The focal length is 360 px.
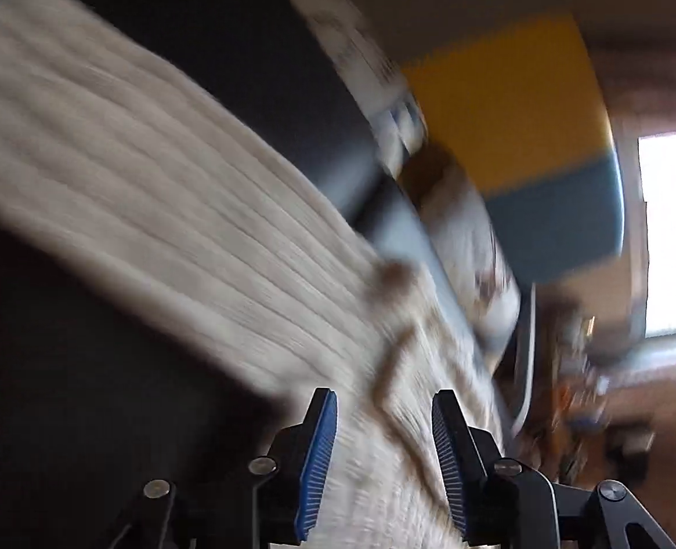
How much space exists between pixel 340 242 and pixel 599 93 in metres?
0.723

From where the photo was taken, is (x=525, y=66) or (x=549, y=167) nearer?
(x=525, y=66)

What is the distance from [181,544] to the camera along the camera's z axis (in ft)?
0.186

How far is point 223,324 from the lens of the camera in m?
0.153

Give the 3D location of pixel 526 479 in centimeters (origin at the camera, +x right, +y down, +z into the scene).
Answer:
(4.1, 4.6, 6.3)

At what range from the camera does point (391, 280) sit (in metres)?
0.256

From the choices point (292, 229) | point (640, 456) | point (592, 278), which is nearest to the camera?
point (292, 229)

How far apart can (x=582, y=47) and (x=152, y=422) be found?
2.703 ft

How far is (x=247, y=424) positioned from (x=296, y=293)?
0.073 meters

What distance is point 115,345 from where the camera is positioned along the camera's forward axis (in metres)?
0.118

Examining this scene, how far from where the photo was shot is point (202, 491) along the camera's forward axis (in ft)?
0.229

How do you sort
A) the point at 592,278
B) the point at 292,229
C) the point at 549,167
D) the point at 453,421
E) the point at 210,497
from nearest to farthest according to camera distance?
the point at 210,497
the point at 453,421
the point at 292,229
the point at 549,167
the point at 592,278

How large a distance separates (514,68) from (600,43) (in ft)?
1.087

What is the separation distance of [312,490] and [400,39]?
677 millimetres

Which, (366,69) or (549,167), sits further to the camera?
(549,167)

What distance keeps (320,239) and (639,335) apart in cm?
171.0

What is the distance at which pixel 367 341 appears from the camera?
0.228 meters

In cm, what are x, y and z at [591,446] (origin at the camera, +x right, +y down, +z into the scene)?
(142.9, 97.2, 149.9)

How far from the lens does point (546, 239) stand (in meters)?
0.844

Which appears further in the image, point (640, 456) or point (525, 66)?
point (640, 456)

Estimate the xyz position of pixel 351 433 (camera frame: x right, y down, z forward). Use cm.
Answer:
(0.7, 9.2, 19.4)

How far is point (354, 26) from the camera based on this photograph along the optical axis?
0.501 m

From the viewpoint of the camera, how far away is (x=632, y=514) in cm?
4.3
